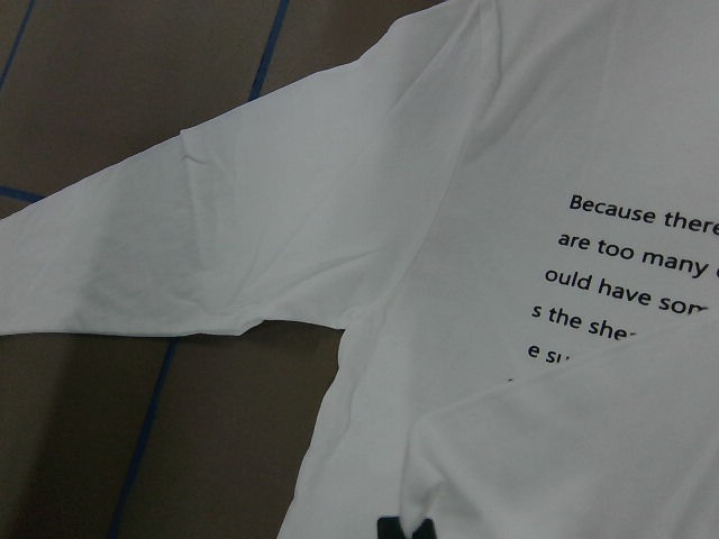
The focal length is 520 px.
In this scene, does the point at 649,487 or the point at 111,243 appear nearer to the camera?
the point at 649,487

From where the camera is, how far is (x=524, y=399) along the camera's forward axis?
0.281 meters

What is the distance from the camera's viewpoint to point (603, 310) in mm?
288

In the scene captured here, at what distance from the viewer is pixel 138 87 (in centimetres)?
50.9

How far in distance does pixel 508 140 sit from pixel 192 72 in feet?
1.003

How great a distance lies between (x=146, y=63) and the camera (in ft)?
1.679

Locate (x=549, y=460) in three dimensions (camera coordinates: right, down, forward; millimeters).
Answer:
(97, 99, 266)

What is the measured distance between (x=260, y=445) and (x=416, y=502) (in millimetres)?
184

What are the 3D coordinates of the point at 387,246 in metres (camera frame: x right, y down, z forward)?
(0.018, -0.015, 0.354)

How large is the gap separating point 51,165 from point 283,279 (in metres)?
0.331

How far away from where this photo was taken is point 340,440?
33.7 centimetres

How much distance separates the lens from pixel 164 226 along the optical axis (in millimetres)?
451

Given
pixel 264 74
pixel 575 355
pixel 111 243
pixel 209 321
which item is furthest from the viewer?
pixel 111 243

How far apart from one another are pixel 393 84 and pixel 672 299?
0.762 ft

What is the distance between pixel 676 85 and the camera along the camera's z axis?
0.298 m

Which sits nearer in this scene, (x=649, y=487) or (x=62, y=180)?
(x=649, y=487)

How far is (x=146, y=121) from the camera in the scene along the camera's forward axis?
492 mm

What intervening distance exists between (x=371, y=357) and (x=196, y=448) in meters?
0.156

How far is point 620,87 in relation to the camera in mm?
312

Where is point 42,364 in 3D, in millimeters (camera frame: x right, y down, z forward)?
(-295, 89, 480)

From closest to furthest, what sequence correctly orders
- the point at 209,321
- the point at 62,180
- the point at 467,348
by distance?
1. the point at 467,348
2. the point at 209,321
3. the point at 62,180

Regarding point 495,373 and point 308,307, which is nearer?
point 495,373

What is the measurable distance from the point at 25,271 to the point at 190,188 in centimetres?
21.5
